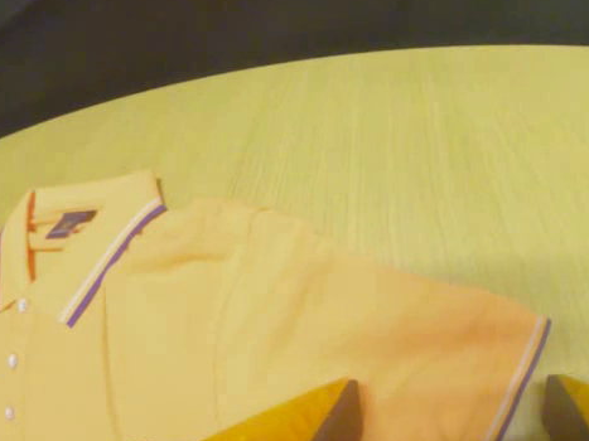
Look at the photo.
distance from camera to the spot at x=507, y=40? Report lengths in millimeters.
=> 306 mm or so.
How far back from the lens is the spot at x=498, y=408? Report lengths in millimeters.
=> Approximately 111 mm.
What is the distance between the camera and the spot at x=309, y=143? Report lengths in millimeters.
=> 247 mm, roughly.
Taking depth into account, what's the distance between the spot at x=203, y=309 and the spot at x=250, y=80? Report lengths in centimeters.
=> Best guess: 24.0 cm.
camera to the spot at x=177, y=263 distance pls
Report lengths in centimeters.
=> 21.1 cm or so.
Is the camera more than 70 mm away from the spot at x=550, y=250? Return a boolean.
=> True
